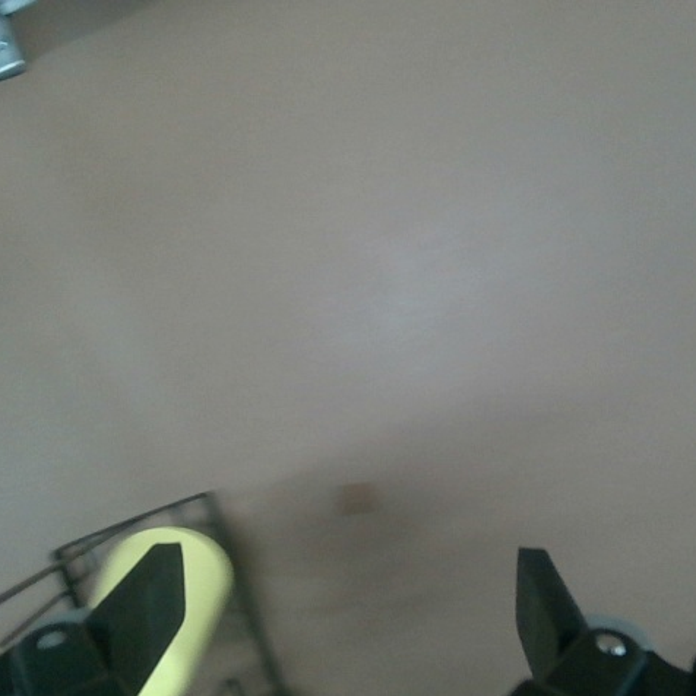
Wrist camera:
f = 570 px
**Question:** Need depth of the yellow cup @ 201,587 from the camera.
**Answer:** 34.2 centimeters

**Question:** Give the two-axis move, ignoring depth, that centers the gripper on the yellow cup @ 201,587.
**Answer:** left by 10.4 centimeters / down by 10.3 centimeters

